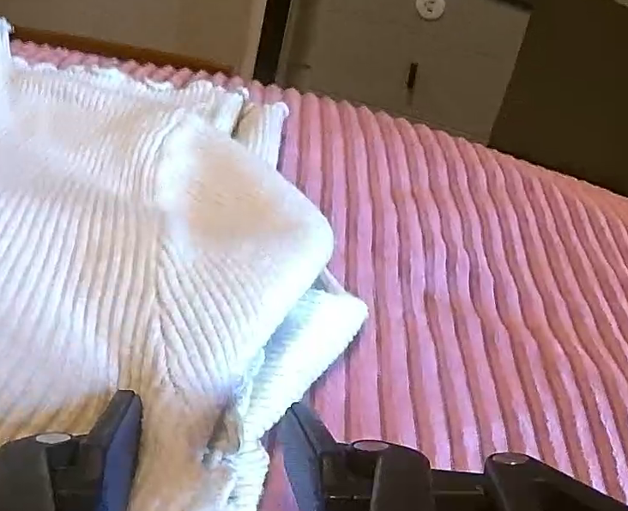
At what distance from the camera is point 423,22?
3.832 feet

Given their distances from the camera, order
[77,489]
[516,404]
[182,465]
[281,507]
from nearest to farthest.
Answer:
[77,489] → [182,465] → [281,507] → [516,404]

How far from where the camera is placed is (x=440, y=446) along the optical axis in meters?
0.204

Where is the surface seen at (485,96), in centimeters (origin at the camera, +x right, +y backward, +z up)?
(34.9, -123.1, 31.5)

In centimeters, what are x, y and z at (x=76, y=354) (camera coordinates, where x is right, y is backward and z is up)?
(-5.1, -13.2, -2.2)

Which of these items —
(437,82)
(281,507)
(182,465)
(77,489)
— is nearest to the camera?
(77,489)

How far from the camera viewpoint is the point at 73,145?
0.705 ft

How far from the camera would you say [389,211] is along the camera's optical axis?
31.8cm

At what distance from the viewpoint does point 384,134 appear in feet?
1.290

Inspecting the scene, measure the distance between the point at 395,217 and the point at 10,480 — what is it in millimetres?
259

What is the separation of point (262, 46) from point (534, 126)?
77.2cm

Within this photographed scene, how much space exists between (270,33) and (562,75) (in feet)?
2.558

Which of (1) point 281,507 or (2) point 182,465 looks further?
(1) point 281,507

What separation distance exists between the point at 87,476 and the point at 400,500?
0.150 ft

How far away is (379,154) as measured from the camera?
0.364 m

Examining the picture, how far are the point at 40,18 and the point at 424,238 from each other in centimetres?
176.2

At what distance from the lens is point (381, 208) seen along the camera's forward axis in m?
0.317

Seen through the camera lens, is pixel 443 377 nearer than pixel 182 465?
No

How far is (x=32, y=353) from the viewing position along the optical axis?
127mm

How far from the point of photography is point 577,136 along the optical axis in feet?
5.416

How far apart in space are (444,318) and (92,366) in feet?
0.545

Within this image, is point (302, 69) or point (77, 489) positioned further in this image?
point (302, 69)

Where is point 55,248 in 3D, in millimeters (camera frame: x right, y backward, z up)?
(-67, -157, 2)
